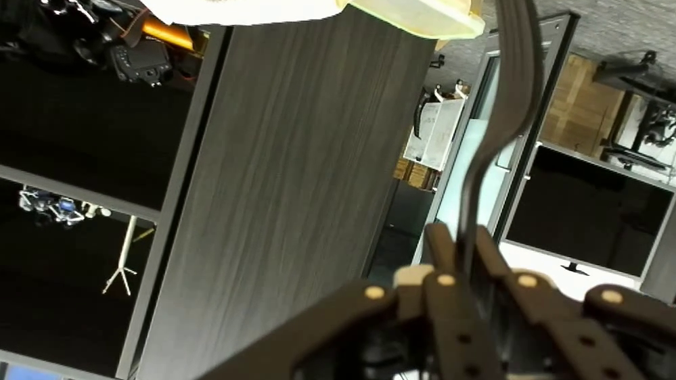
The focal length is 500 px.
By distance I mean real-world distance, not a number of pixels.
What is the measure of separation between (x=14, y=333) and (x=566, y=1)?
3.368 m

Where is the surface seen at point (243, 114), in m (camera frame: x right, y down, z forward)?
(-0.179, -0.143, 0.962)

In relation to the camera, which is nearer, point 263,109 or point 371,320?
point 371,320

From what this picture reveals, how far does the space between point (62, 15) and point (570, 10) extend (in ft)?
10.404

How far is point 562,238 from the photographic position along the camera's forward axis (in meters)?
3.388

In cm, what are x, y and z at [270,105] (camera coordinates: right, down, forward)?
(-12.8, -16.1, 96.5)

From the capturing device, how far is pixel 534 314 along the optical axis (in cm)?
10.7

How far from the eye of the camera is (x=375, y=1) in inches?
25.56

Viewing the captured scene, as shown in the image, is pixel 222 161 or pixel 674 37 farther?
pixel 674 37

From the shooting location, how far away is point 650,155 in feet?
11.927

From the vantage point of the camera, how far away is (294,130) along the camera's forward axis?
3.188ft

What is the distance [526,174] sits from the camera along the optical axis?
10.636 ft

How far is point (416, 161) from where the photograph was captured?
4601 millimetres

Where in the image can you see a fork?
(520, 63)

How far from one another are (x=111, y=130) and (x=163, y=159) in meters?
0.140

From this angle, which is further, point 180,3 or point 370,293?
point 180,3

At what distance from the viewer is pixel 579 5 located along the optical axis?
3144mm

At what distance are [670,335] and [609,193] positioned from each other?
12.488 ft
